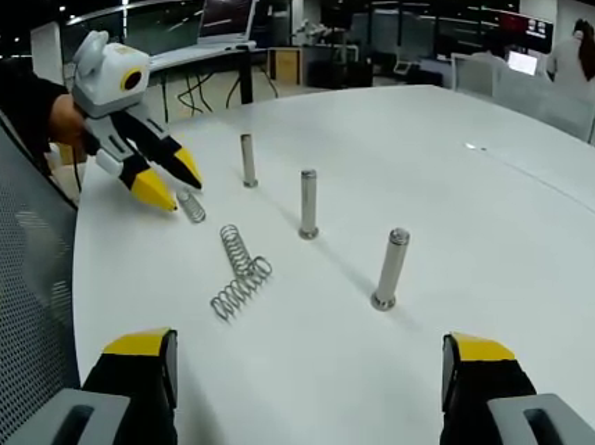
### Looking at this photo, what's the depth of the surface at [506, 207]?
28.2 cm.

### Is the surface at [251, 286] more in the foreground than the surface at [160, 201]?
Yes.

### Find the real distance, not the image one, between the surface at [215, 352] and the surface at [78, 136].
27.0 cm.

